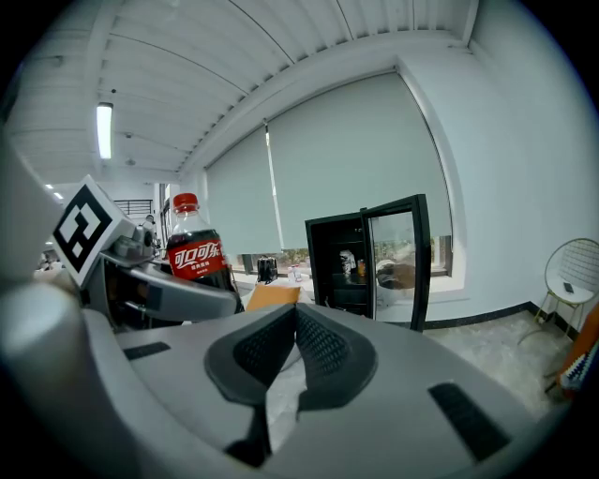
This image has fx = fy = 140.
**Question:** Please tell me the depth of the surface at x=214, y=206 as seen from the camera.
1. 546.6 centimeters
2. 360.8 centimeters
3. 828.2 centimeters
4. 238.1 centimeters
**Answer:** 4. 238.1 centimeters

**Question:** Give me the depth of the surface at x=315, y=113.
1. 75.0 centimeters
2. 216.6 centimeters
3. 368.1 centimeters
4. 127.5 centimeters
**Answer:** 4. 127.5 centimeters

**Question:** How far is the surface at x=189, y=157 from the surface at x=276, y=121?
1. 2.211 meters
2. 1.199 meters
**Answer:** 1. 2.211 meters

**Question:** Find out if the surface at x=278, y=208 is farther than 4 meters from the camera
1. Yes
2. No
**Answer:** 2. No

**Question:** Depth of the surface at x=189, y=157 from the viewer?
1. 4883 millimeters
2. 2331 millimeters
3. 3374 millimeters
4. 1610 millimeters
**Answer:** 2. 2331 millimeters

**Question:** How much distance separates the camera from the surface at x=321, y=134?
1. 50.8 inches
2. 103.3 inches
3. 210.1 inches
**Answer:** 1. 50.8 inches

